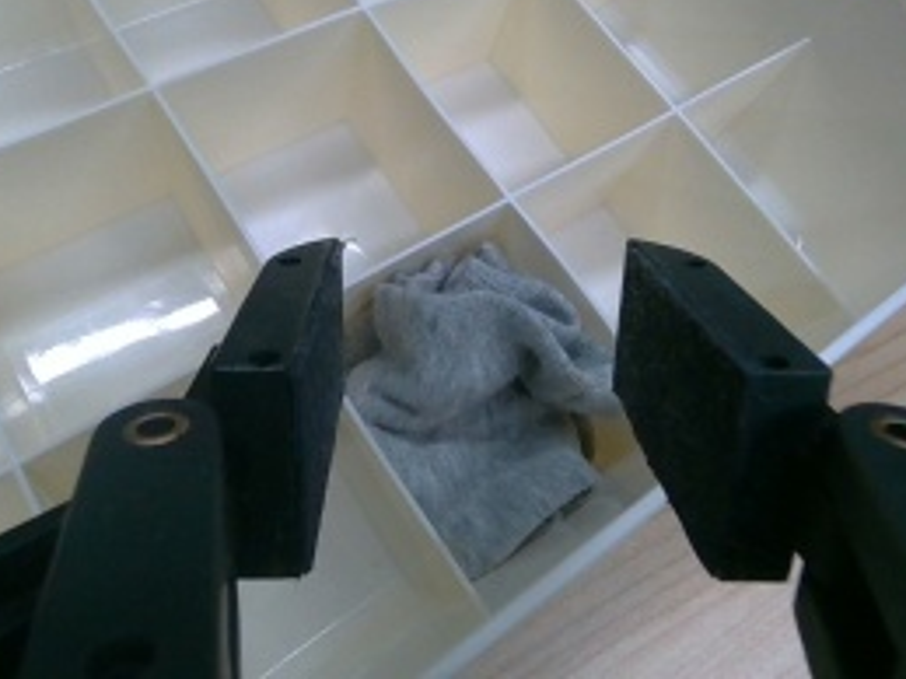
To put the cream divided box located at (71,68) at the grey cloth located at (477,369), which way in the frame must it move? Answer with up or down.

down

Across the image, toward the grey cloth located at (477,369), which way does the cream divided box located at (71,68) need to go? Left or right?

right

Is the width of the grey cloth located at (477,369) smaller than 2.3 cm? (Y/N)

N

